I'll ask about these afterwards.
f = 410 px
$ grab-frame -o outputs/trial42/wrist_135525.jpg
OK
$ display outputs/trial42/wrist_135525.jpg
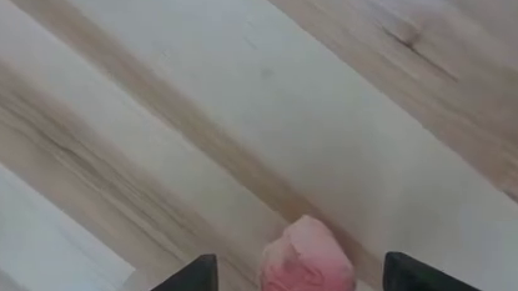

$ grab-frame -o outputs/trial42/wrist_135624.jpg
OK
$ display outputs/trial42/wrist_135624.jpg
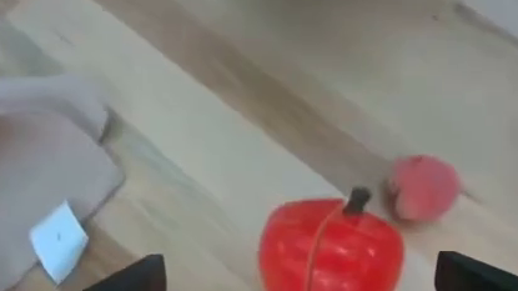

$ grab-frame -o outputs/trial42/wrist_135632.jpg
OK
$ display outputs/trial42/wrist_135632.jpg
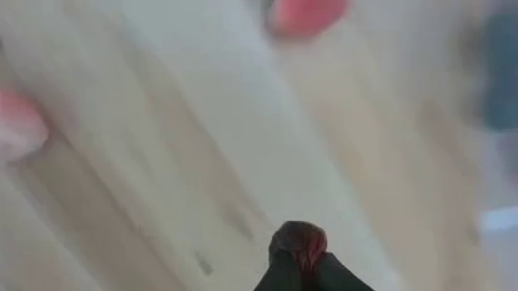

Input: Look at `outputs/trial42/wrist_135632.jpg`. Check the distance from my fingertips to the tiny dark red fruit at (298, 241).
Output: 0.7 centimetres
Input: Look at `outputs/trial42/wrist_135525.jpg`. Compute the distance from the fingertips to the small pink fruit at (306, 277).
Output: 0.5 centimetres
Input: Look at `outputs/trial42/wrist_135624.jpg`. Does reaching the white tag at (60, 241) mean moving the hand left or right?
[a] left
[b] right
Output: a
